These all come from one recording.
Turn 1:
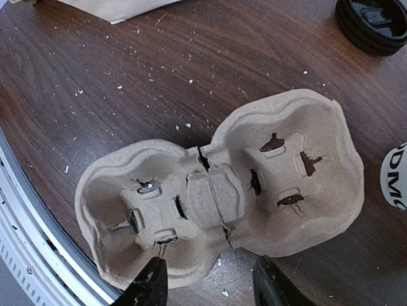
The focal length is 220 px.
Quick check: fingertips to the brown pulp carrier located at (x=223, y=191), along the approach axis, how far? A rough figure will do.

roughly 49 millimeters

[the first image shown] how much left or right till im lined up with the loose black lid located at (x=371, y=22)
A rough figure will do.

right 168 millimeters

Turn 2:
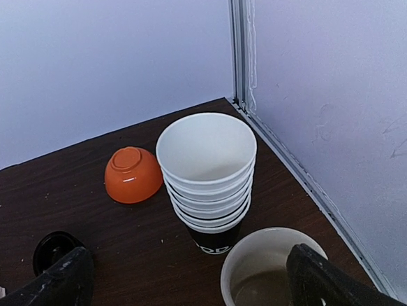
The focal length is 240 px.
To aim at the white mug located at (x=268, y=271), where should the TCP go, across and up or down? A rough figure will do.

right 93 millimeters; down 150 millimeters

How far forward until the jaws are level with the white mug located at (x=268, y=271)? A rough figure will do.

roughly 89 millimeters

